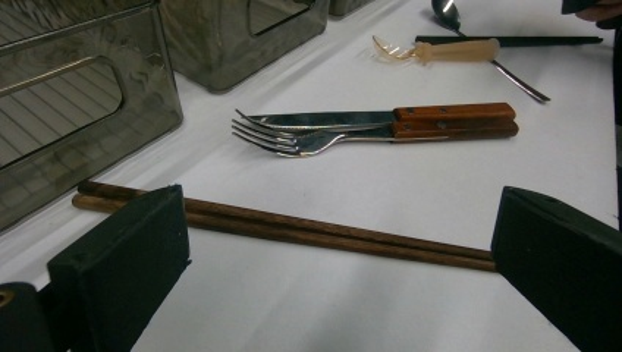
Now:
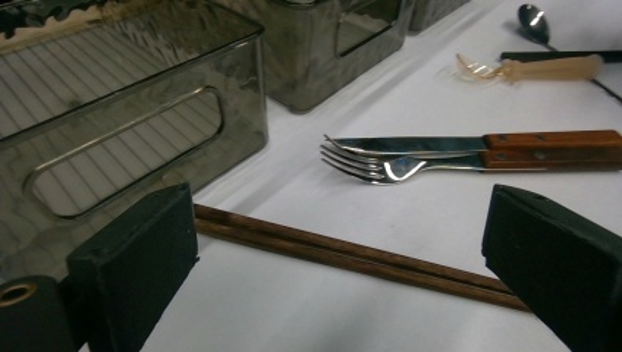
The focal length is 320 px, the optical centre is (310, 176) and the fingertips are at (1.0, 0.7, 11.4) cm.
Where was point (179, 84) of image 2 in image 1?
[63, 51]
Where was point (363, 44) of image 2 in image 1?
[279, 25]
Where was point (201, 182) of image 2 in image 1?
[109, 161]
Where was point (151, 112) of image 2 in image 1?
[33, 78]
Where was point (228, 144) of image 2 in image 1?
[138, 123]
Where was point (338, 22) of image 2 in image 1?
[248, 0]
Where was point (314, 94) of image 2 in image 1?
[232, 74]
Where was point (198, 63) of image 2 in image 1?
[83, 30]
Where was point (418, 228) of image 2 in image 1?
[329, 195]
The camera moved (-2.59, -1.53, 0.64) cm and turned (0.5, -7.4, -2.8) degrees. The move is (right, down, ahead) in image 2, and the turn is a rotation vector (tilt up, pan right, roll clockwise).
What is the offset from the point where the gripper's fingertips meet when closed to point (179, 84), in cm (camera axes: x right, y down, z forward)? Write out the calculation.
Same point in image 1: (63, 51)
Lens distortion: small
Corrected for the turn = (63, 51) rotated by (-0.5, 7.4, 2.8) degrees = (129, 54)
Shift in x = 129 - 179 = -50 px
Pixels from centre = 129 - 310 = -181 px
Depth = (focal length × move right - pixels from centre × move ahead) / shift = (320 × (-2.59) - (-181) × 0.64) / (-50) = (-828.8 - (-115.84)) / (-50) = -712.96 / (-50) = 14.3 cm
Right of the camera = (x - centre x) × depth / focal length = (179 - 310) × 14.3 / 320 = -5.9 cm
Down from the camera = (y - centre y) × depth / focal length = (84 - 176) × 14.3 / 320 = -4.1 cm
Offset = (right, down, depth) - fingertips = (-5.9, -4.1, 14.3) - (1.0, 0.7, 11.4) = (-6.9, -4.8, 2.9) cm
Between the fingers? no
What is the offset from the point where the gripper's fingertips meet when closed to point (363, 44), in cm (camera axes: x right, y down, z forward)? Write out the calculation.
Same point in image 1: (279, 25)
Lens distortion: small
Corrected for the turn = (279, 25) rotated by (-0.5, 7.4, 2.8) degrees = (328, 28)
Shift in x = 328 - 363 = -35 px
Pixels from centre = 328 - 310 = 18 px
Depth = (focal length × move right - pixels from centre × move ahead) / shift = (320 × (-2.59) - 18 × 0.64) / (-35) = (-828.8 - 11.52) / (-35) = -840.32 / (-35) = 24.0 cm
Right of the camera = (x - centre x) × depth / focal length = (363 - 310) × 24.0 / 320 = 4.0 cm
Down from the camera = (y - centre y) × depth / focal length = (44 - 176) × 24.0 / 320 = -9.9 cm
Offset = (right, down, depth) - fingertips = (4.0, -9.9, 24.0) - (1.0, 0.7, 11.4) = (3.0, -10.6, 12.6) cm
Between the fingers? no
